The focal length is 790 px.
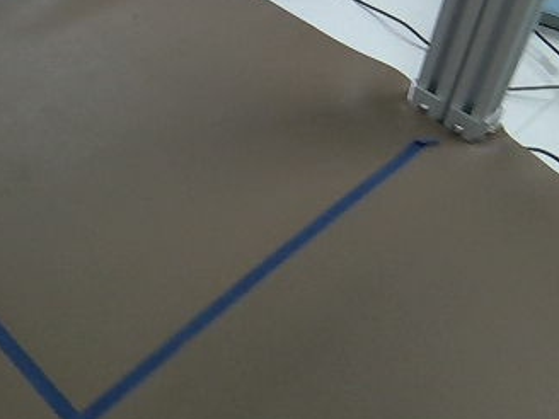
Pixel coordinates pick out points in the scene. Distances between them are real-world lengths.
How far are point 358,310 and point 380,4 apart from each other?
0.54 meters

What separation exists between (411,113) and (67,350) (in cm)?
34.1

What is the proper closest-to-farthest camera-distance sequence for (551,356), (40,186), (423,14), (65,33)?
1. (551,356)
2. (40,186)
3. (65,33)
4. (423,14)

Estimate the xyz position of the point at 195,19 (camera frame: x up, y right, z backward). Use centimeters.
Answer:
(17.6, -7.7, -71.6)

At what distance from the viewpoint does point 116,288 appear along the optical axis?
20.24 inches

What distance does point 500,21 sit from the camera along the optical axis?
566mm

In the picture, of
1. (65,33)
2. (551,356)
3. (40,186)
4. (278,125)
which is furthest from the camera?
(65,33)

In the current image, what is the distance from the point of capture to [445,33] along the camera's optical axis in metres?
0.60

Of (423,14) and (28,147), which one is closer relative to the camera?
(28,147)

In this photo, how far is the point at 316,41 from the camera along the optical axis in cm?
71.4

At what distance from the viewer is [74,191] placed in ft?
1.84

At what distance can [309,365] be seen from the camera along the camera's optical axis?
1.633 feet

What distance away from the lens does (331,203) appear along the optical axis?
1.924 feet

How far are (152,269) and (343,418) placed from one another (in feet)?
0.50

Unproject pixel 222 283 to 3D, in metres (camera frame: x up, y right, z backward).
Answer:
(-0.049, -0.038, -0.527)

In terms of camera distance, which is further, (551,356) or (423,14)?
(423,14)

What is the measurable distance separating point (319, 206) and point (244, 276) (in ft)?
0.28

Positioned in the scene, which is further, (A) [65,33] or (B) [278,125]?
(A) [65,33]

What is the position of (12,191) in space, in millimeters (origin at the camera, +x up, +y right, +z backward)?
(12, -193, -555)

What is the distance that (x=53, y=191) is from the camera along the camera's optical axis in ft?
1.84

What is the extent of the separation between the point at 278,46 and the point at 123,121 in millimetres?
169

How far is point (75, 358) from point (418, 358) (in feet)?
0.69

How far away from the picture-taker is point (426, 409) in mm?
490
